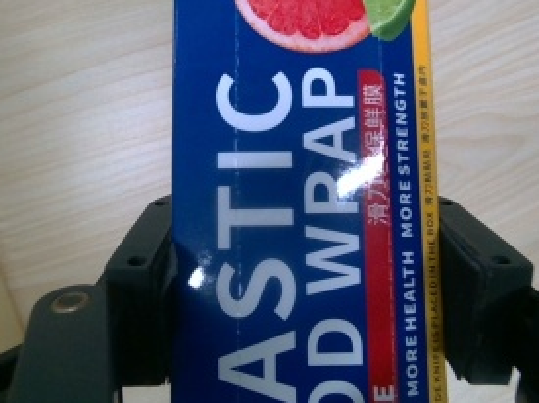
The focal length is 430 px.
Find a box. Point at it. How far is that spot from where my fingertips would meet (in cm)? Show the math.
Where the fingertips would meet: pixel (295, 224), depth ≈ 11.4 cm
Box: pixel (308, 349), depth ≈ 8.1 cm
Ahead = object depth - fingertip depth = 8.1 - 11.4 = -3.3 cm
Right of the fingertips ≈ 0.0 cm
Down from the fingertips ≈ 2.2 cm
Distance = sqrt(ahead^2 + right^2 + down^2) = sqrt((-3.3)^2 + 0.0^2 + 2.2^2) = 4.0 cm
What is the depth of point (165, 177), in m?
0.257
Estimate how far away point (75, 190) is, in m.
0.248
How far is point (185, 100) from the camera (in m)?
0.086
